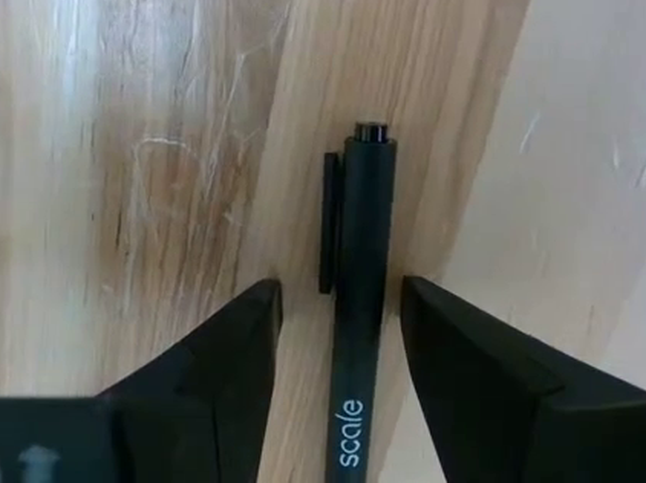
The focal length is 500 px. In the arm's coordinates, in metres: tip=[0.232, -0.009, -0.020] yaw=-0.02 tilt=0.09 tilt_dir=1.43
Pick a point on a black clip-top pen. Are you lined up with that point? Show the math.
Black clip-top pen: at (360, 176)
Going straight down, the gripper lands at: (333, 299)
Error right in the image ≈ 0.003 m
Error up in the image ≈ 0.029 m
Image right, in the arm's axes = (cos(yaw), sin(yaw)) = (cos(-0.02), sin(-0.02)) = (1.000, -0.020)
Image up, in the arm's axes = (-sin(yaw), cos(yaw)) = (0.020, 1.000)
Move = error right × image right + error up × image up = 0.003 × (1.000, -0.020) + 0.029 × (0.020, 1.000) = (0.004, 0.029) m
Goal = tip + move = (0.232, -0.009) + (0.004, 0.029) = (0.236, 0.020) m
Distance to move = √(0.004² + 0.029²) = 0.029 m
Lined up (within 0.02 m)? 0.029 ≥ 0.02, so no
